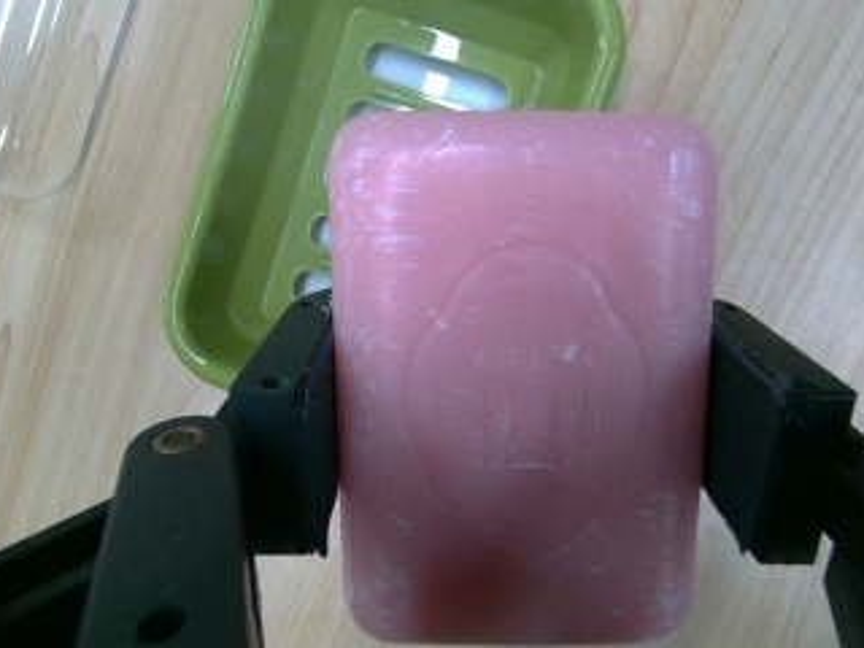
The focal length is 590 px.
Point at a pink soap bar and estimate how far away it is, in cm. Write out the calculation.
Location: (525, 220)
Opposite edges: (338, 378), (706, 378)
Apparent size = 706 - 338 = 368 px
Actual size: about 4.6 cm
Depth = focal length * actual size / apparent size = 590 * 4.6 / 368 = 7.4 cm
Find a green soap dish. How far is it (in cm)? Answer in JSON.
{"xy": [341, 60], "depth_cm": 16.7}
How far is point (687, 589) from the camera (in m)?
0.080
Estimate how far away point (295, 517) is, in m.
0.069
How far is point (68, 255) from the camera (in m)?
0.194
